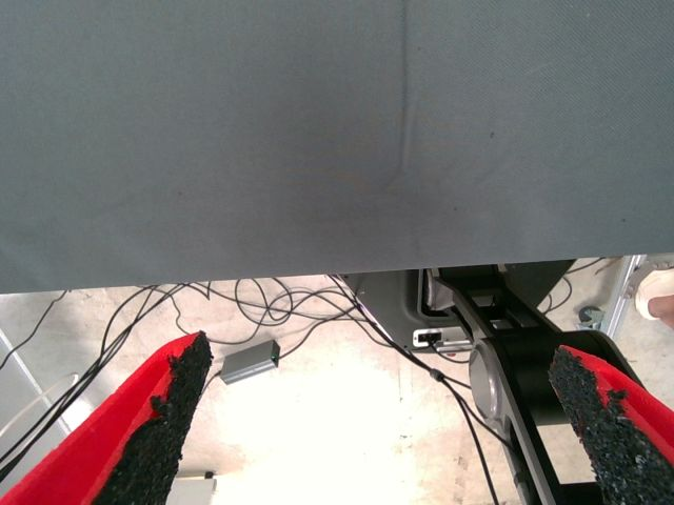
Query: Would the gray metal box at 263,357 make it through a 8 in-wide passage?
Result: Yes.
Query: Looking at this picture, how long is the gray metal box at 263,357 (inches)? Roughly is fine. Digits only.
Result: 9
